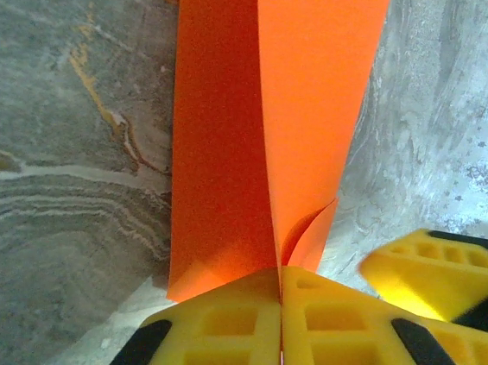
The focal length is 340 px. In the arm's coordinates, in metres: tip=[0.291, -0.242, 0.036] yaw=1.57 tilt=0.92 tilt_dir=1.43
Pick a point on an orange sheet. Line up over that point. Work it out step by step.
Orange sheet: at (281, 26)
Where the gripper would land: (220, 247)
Offset right in the image ≈ 0.026 m
Offset up in the image ≈ 0.062 m
Image right, in the arm's axes = (cos(yaw), sin(yaw)) = (cos(1.57), sin(1.57)) = (0.001, 1.000)
Image up, in the arm's axes = (-sin(yaw), cos(yaw)) = (-1.000, 0.001)
Move = offset right * image right + offset up * image up = 0.026 * (0.001, 1.000) + 0.062 * (-1.000, 0.001) = (-0.062, 0.026) m
Goal = tip + move = (0.291, -0.242) + (-0.062, 0.026) = (0.229, -0.216) m
Length of the move = sqrt((-0.062)^2 + 0.026^2) = 0.067 m
Lined up before moving (within 0.02 m)? 0.067 >= 0.02, so no
